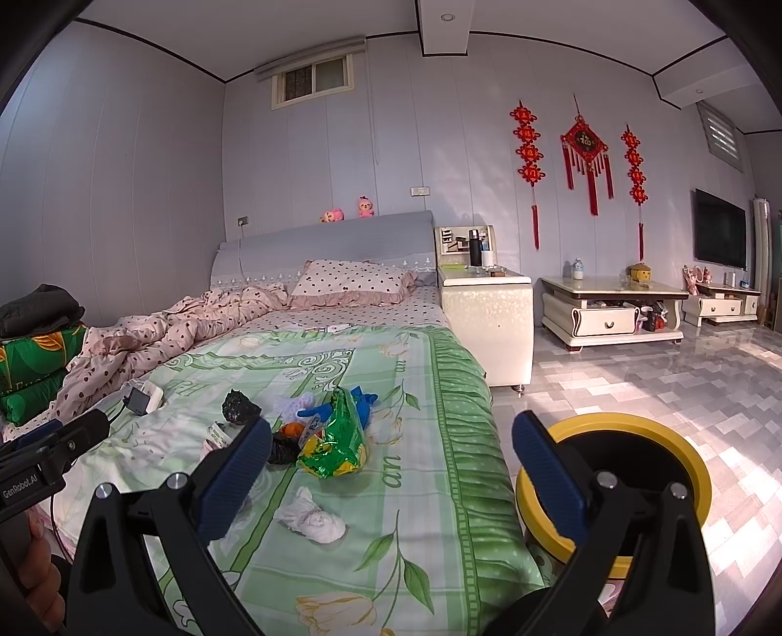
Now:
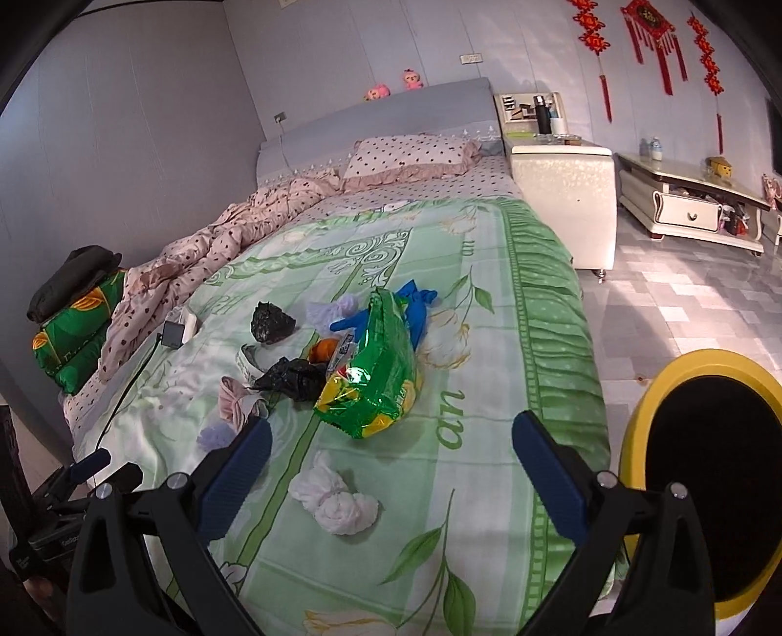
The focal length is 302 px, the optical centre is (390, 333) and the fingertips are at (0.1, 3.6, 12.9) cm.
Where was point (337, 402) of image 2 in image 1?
[316, 453]
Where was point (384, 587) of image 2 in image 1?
[357, 573]
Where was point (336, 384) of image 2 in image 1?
[313, 442]
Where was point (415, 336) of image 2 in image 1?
[363, 423]
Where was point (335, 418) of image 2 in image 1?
[315, 461]
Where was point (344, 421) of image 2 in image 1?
[323, 463]
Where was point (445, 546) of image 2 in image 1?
[398, 544]
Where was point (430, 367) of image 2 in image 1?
[374, 444]
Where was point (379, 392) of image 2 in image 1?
[346, 447]
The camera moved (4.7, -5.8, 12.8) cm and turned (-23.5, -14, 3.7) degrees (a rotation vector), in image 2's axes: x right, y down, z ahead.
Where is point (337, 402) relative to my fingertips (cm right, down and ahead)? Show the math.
In image 1: (316, 453)
Lens distortion: too large to triangulate
Estimated depth ≈ 23.8 cm
Right of the camera ≈ -4.3 cm
Down from the camera ≈ 5.6 cm
From the fingertips = (right, down, depth) − fingertips = (-4.3, 5.6, 23.8) − (0.1, 3.6, 12.9) = (-4.4, 2.0, 10.9) cm
Is that point where the fingertips would close? no
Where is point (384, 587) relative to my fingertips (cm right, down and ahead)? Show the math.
In image 1: (357, 573)
Lens distortion: significant, but it mostly cancels in the depth
With the camera's turn undone = (357, 573) rotated by (23.5, 14, -3.7) degrees = (441, 414)
Disparity in y = 414 − 587 = -173 px
Pixels from centre = 414 − 333 = 81 px
Depth = (focal length × move down − pixels from centre × move ahead) / disparity = (302 × (-5.8) − 81 × 12.8) / (-173) = (-1751.6 − 1036.8) / (-173) = -2788.4 / (-173) = 16.1 cm
Right of the camera ≈ -0.4 cm
Down from the camera ≈ 18.5 cm
From the fingertips = (right, down, depth) − fingertips = (-0.4, 18.5, 16.1) − (0.1, 3.6, 12.9) = (-0.5, 14.9, 3.2) cm
Is that point where the fingertips would close? no
